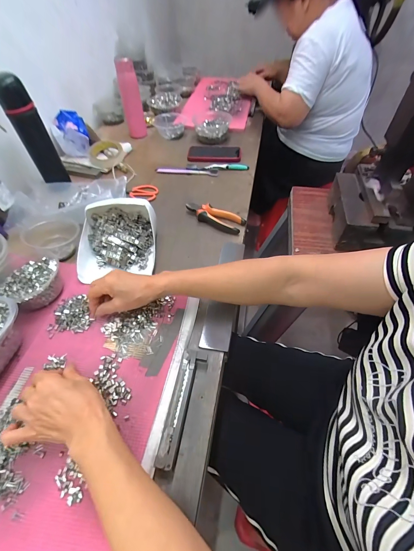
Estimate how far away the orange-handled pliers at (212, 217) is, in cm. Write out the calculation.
Edges: (185, 205), (244, 225)
Real span across the view ≈ 15.1 cm
Apparent span = sqrt((244 - 185)^2 + (225 - 205)^2) = 62 px
Focal length ≈ 250 px
Distance from the camera = focal length * real span / apparent span = 250 * 15.1 / 62 = 60.9 cm
